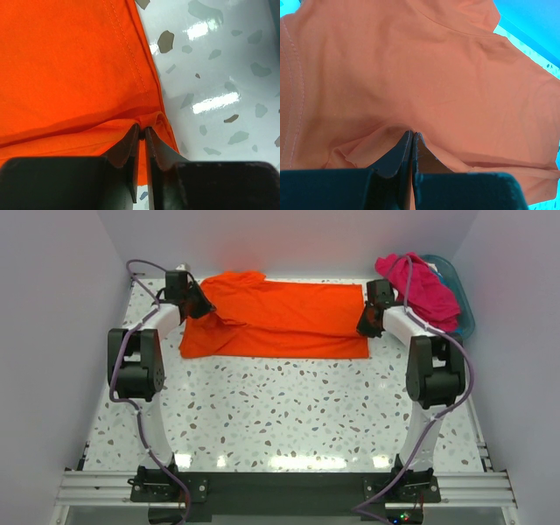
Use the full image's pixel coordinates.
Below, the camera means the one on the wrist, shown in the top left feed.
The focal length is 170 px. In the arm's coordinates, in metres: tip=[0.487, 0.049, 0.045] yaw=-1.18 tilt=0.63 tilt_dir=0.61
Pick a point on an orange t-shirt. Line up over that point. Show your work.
Orange t-shirt: pixel (74, 65)
Where the gripper would land: (141, 128)
Offset right in the image ≈ -0.070 m
Offset up in the image ≈ 0.053 m
Image right, in the arm's axes = (cos(yaw), sin(yaw)) = (cos(-1.18), sin(-1.18)) = (0.381, -0.925)
Image up, in the arm's axes = (-sin(yaw), cos(yaw)) = (0.925, 0.381)
Move = offset right × image right + offset up × image up = -0.070 × (0.381, -0.925) + 0.053 × (0.925, 0.381) = (0.022, 0.085) m
New position = tip + move = (0.487, 0.049) + (0.022, 0.085) = (0.509, 0.134) m
Length of the move = √(0.022² + 0.085²) = 0.088 m
Lined up before the move (within 0.02 m)? 0.088 ≥ 0.02, so no
